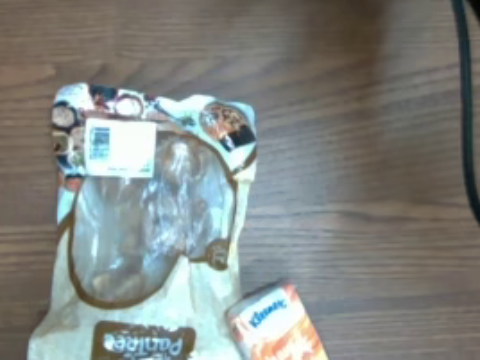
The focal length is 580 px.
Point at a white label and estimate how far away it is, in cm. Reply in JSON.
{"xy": [119, 138], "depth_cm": 41.0}
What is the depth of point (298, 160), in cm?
45.2
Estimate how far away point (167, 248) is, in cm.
42.0
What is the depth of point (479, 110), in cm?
46.9
